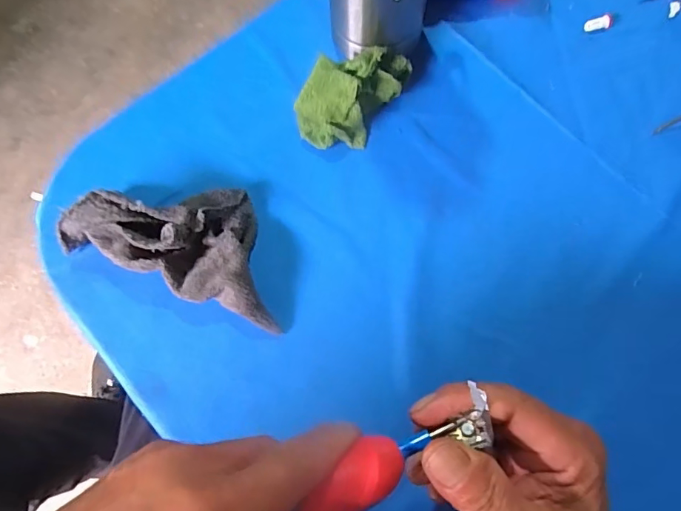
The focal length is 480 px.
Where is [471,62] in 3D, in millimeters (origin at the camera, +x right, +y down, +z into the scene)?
(113, -166, 416)

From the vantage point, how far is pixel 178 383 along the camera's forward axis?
12.93 inches

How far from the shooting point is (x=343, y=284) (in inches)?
13.83

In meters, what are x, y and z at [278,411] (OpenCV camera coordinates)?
(-0.041, 0.104, 0.322)

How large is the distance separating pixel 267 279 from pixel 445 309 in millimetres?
130

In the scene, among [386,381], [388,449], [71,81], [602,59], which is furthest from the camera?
[71,81]

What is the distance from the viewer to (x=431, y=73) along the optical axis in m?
0.414

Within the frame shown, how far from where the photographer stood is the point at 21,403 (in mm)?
642

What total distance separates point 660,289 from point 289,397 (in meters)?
0.269

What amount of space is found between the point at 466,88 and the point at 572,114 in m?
0.088

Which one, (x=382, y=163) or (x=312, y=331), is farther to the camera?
(x=382, y=163)

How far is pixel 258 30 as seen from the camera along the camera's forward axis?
426mm

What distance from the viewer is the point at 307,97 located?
14.93 inches

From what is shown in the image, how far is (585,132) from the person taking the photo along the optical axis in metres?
0.383

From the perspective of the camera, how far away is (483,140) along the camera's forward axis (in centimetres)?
38.4

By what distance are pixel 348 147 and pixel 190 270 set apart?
15.8cm

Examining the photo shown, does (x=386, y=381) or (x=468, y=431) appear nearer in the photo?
(x=468, y=431)

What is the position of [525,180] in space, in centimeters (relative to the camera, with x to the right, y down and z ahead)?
(14.2, -5.7, 36.9)

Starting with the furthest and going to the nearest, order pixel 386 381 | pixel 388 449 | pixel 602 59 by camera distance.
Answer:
pixel 602 59, pixel 386 381, pixel 388 449

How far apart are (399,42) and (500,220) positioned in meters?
0.172

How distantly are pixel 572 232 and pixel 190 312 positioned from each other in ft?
0.931

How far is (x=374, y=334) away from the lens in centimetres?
33.6

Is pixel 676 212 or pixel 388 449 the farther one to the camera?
pixel 676 212
